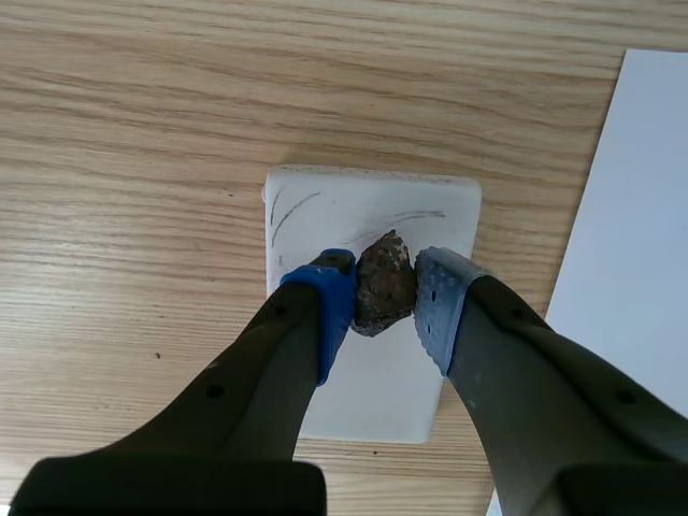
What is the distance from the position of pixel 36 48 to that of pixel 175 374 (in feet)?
0.365

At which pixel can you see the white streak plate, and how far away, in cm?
[354,203], 11.9 cm

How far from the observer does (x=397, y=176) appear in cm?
11.9

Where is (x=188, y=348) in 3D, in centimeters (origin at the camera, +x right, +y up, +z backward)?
(-5.8, -3.0, -15.4)

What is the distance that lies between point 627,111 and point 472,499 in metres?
0.164

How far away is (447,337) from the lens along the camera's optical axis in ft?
0.387

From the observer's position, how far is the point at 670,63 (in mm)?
113

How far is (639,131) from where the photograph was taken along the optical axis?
0.395 ft

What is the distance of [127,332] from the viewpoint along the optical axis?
5.93 inches

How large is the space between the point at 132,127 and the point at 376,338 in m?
0.096

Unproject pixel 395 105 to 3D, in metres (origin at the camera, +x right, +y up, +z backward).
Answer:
(0.013, 0.045, -0.118)

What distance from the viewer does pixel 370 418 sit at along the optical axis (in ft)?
0.487

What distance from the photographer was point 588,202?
0.129 m

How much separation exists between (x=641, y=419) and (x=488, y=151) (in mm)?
82

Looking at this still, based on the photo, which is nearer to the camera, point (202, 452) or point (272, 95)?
point (202, 452)

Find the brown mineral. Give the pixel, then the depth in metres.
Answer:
(384,282), 0.134 metres

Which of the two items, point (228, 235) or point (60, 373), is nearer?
point (228, 235)

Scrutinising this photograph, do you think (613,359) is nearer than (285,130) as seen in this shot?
No

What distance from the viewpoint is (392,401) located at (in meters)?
0.145
